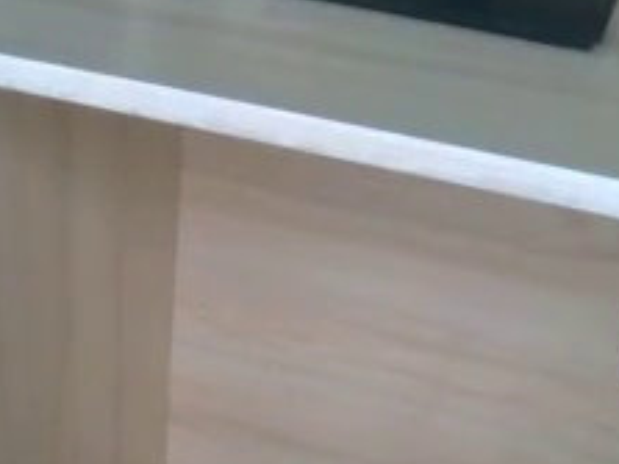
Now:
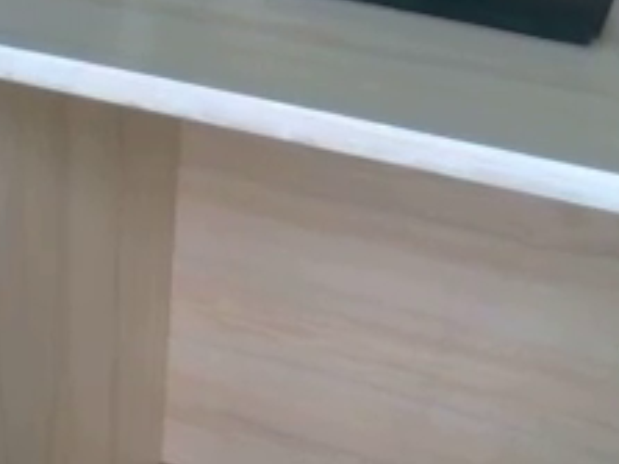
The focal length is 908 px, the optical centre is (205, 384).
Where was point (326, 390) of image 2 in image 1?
[329, 395]
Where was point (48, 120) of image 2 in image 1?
[50, 128]
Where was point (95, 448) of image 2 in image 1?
[99, 455]
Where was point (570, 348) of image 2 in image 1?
[573, 352]
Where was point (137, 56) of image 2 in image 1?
[139, 65]
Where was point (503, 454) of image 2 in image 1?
[507, 458]
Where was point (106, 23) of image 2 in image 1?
[108, 31]
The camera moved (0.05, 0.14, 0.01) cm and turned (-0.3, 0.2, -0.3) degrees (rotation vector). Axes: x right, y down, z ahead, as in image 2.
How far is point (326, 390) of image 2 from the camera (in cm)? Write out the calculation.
Match in image 1: (329, 395)
Lens distortion: small
Without the rotation = (329, 395) rotated by (0.3, -0.2, 0.3) degrees = (326, 391)
Shift in y = 391 - 390 = 1 px, too small to triangulate
Depth by eye ≈ 109.9 cm
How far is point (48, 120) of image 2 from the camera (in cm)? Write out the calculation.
Match in image 1: (50, 128)
Lens distortion: small
Without the rotation = (50, 128) rotated by (0.3, -0.2, 0.3) degrees = (48, 122)
Shift in y = 122 - 120 = 2 px, too small to triangulate
Depth by eye ≈ 70.8 cm
